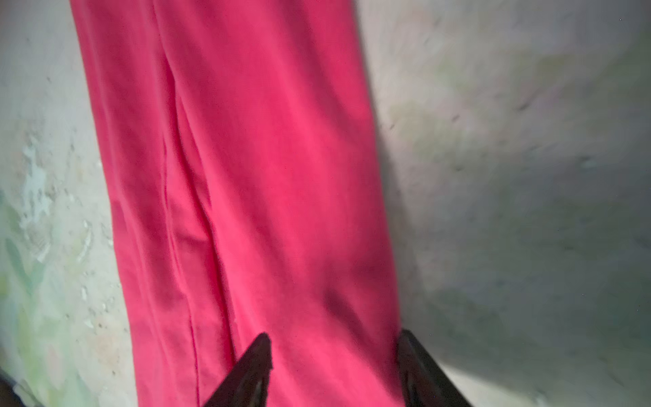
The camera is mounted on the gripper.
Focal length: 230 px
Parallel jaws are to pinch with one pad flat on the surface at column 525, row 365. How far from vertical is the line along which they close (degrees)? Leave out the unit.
0
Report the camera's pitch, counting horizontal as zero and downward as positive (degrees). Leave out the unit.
69
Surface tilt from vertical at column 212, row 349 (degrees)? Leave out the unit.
83
